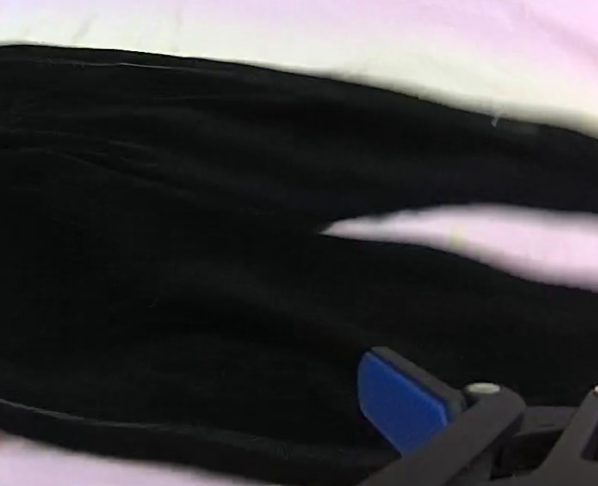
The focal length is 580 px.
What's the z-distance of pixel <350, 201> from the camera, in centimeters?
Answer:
49.0
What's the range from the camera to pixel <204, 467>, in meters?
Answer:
0.301
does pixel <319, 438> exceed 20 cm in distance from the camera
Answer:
yes
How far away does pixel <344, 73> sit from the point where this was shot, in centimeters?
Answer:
63.4
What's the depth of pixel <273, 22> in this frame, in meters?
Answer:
0.708
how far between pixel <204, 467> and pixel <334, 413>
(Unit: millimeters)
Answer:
82
